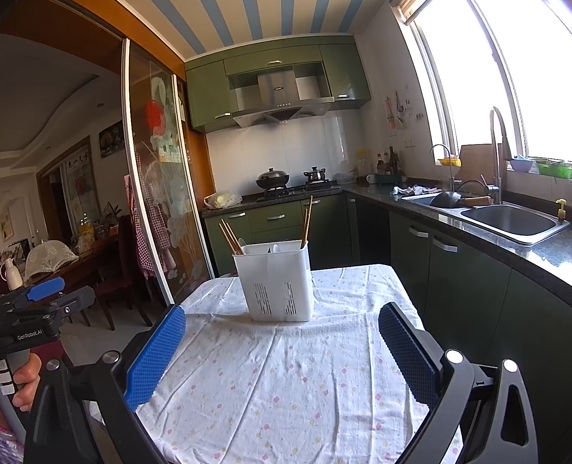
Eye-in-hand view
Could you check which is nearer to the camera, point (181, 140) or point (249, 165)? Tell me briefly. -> Looks like point (181, 140).
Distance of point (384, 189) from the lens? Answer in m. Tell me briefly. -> I'd estimate 1.59 metres.
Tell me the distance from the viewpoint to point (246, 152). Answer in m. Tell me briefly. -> Around 2.44 metres.
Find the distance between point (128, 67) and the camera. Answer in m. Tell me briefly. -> 0.93 metres or so.
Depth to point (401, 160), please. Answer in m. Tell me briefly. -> It's about 1.84 metres away.
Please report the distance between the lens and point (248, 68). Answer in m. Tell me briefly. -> I'd say 1.86 metres.
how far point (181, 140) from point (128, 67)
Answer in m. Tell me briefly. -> About 0.89 metres.
